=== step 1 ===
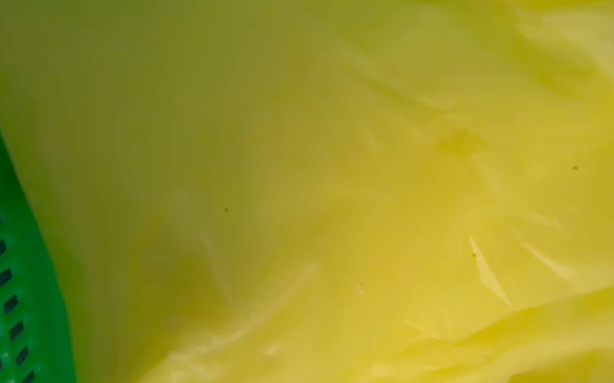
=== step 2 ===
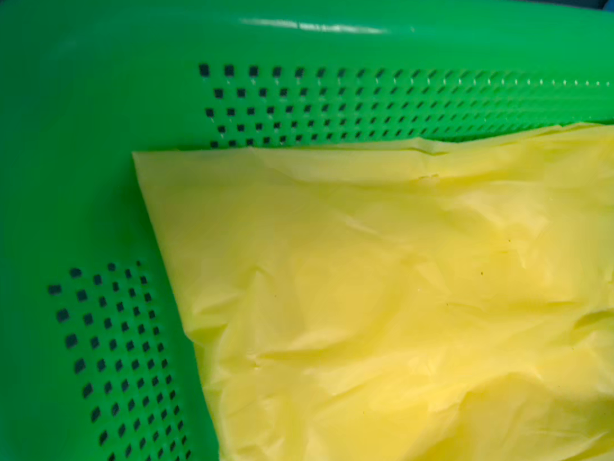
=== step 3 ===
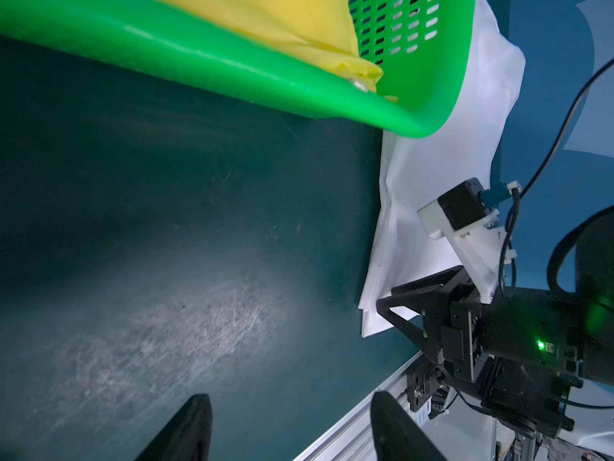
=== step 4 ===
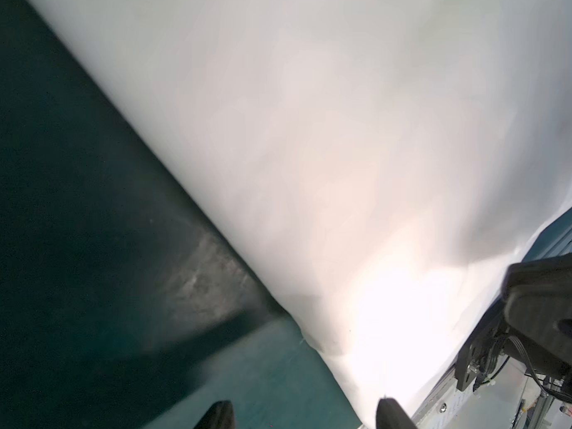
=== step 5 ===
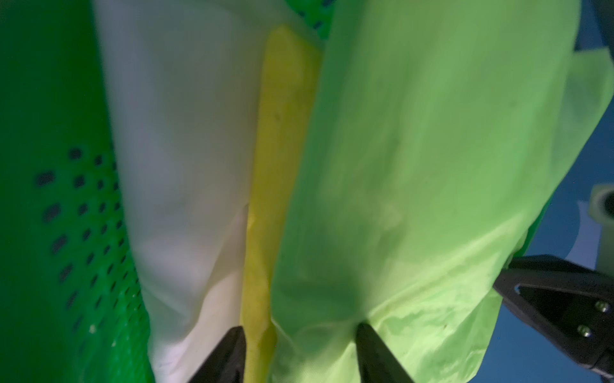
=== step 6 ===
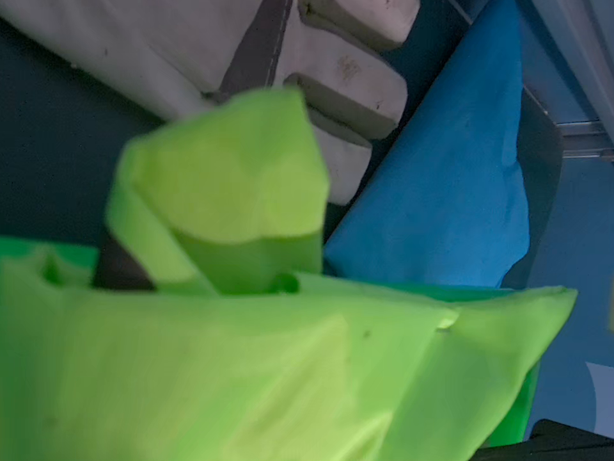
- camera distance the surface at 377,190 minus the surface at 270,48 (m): 0.091
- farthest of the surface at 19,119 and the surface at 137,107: surface at 137,107
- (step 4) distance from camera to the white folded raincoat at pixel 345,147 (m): 0.080
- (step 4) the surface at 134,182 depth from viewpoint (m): 0.077
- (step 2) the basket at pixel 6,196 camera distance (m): 0.122
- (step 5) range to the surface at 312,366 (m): 0.089
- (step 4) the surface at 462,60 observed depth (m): 0.089
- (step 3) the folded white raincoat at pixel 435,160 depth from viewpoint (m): 0.302
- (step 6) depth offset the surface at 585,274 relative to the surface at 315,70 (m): 0.446
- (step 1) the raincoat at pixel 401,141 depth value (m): 0.143
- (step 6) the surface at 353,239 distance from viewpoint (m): 0.259
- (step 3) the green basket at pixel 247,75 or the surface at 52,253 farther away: surface at 52,253
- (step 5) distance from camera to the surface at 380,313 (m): 0.104
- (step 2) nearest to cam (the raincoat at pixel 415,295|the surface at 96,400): surface at 96,400
